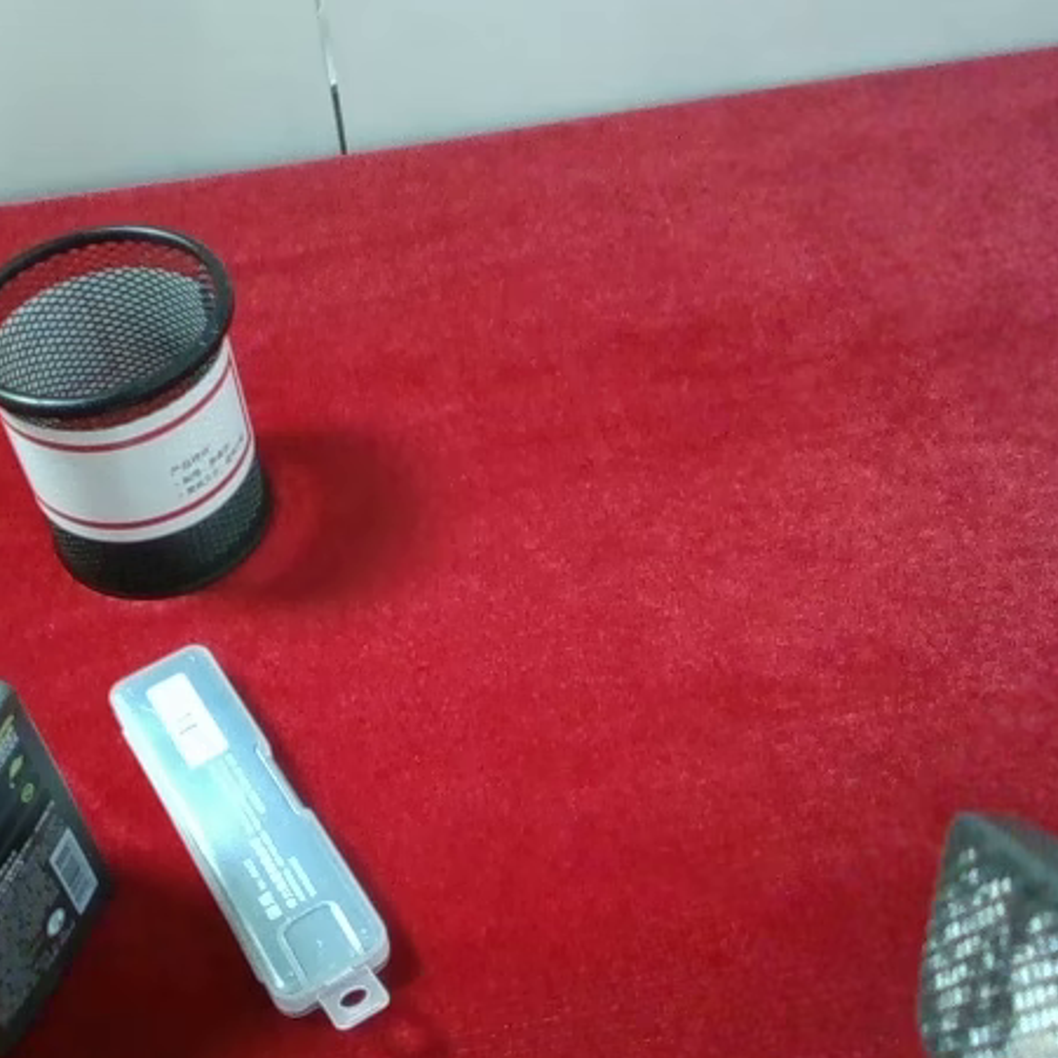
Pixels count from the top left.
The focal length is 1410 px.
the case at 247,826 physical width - 4 cm
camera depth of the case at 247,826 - 41 cm
